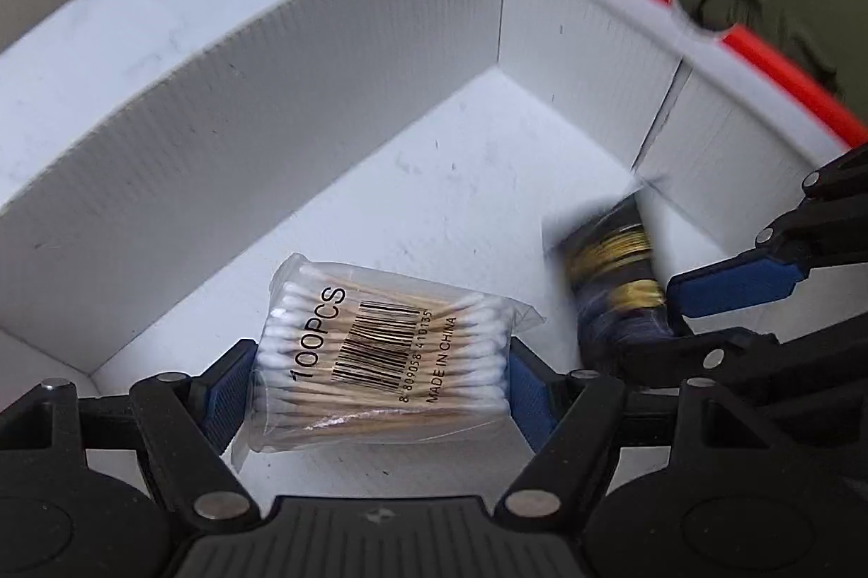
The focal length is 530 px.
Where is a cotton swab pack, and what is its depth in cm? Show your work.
Location: (369, 356)
Endpoints: (258, 348), (507, 400)
Apparent size = sqrt((507 - 258)**2 + (400 - 348)**2) = 254 px
Physical size ~ 6.8 cm
Depth = focal length * physical size / apparent size = 530 * 6.8 / 254 = 14.2 cm
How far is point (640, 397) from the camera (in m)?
0.090
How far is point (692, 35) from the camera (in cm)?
16.4
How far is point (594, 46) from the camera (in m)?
0.214
